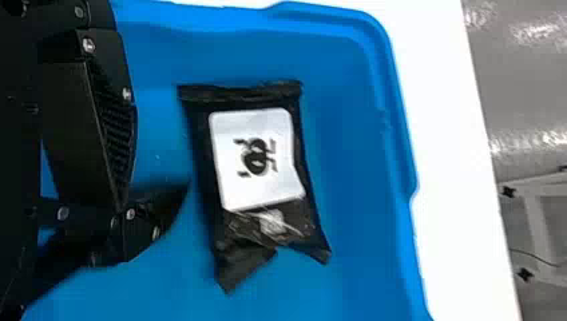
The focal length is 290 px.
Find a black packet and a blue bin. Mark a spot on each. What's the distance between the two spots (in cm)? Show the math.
Black packet: at (245, 119), depth ≈ 20.5 cm
Blue bin: at (317, 44), depth ≈ 19.0 cm
Gap in the image plane ≈ 6.8 cm
Depth gap = 20.5 − 19.0 = 1.5 cm
Total distance = √(gap in the image plane² + depth gap²) = √(6.8² + 1.5²) = 7.0 cm
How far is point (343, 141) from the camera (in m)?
0.22
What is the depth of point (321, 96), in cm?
23.8
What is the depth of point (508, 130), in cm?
156.7
